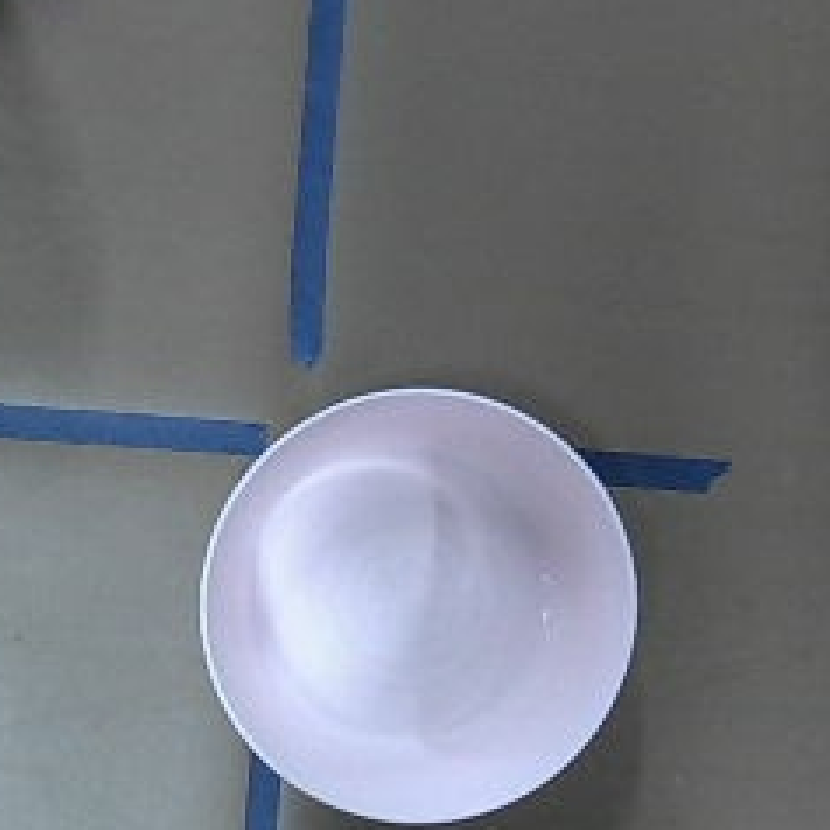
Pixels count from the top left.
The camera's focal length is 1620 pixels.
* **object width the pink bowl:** 12.0 cm
